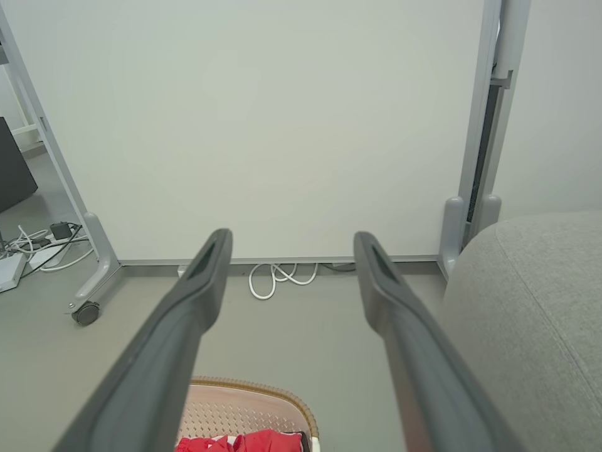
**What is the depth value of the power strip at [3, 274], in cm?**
Estimated at 100.1 cm.

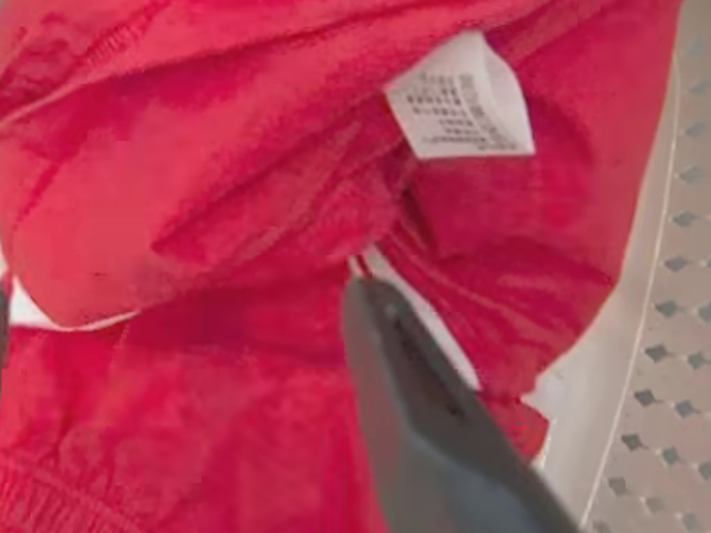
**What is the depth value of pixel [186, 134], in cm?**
Estimated at 16.6 cm.

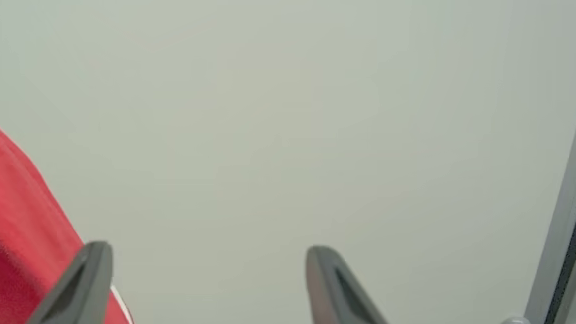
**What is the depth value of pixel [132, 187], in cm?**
Estimated at 69.5 cm.

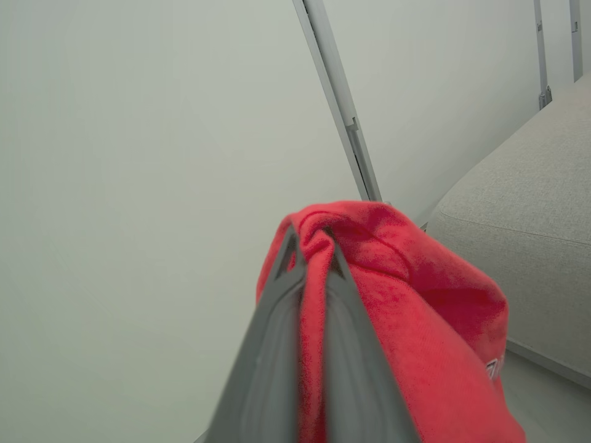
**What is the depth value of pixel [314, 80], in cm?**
Estimated at 66.6 cm.

